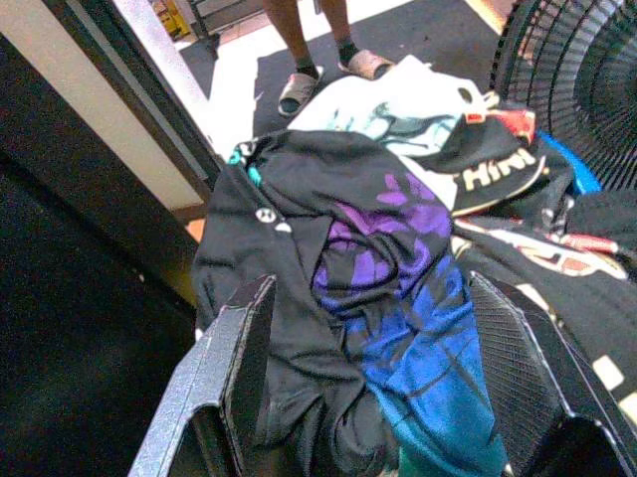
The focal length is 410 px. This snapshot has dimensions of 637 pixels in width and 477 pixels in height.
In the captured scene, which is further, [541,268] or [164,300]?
[164,300]

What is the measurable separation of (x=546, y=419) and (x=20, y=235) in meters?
0.300

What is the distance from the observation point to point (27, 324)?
253 mm

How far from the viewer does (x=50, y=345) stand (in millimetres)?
266

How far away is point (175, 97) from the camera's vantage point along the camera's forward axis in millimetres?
1051

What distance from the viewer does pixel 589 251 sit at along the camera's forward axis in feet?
0.748

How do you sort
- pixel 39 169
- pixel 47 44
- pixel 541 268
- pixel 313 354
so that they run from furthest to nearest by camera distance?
pixel 47 44 → pixel 39 169 → pixel 313 354 → pixel 541 268

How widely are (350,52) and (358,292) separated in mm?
1272

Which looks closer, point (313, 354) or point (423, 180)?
point (313, 354)

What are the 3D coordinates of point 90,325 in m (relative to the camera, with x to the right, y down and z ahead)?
(-0.172, 0.063, 0.301)

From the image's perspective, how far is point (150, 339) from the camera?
36.3cm

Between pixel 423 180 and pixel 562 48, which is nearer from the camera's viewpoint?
pixel 423 180

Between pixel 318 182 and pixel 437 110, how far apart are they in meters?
0.102

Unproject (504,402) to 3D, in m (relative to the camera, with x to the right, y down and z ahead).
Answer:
(0.040, 0.036, 0.090)

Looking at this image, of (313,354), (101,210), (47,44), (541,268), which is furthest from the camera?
(47,44)

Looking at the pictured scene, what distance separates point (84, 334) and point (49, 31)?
0.830 metres

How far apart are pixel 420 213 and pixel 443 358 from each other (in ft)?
0.329

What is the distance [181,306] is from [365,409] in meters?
0.265

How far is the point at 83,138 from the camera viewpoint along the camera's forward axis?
353 millimetres

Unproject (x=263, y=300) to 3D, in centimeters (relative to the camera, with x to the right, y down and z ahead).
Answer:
(-1.5, 1.5, 10.1)

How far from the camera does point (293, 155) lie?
0.325m

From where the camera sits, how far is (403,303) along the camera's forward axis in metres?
0.257

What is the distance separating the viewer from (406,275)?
0.252 metres
